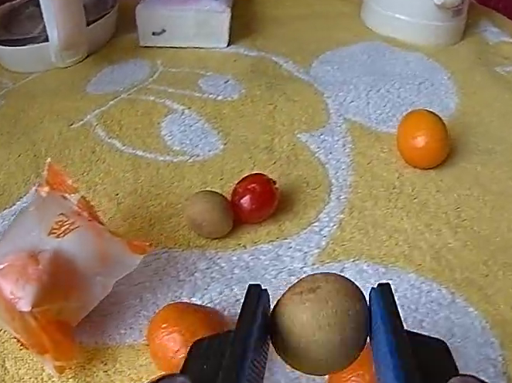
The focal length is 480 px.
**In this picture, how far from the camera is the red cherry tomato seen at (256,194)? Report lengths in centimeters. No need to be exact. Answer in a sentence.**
It's about 27 cm away.

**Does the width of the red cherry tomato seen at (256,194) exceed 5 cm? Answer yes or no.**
no

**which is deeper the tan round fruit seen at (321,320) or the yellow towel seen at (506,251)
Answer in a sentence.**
The yellow towel is the farther one.

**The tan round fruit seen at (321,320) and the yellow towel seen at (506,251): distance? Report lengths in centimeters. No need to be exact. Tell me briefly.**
Somewhere around 21 cm.

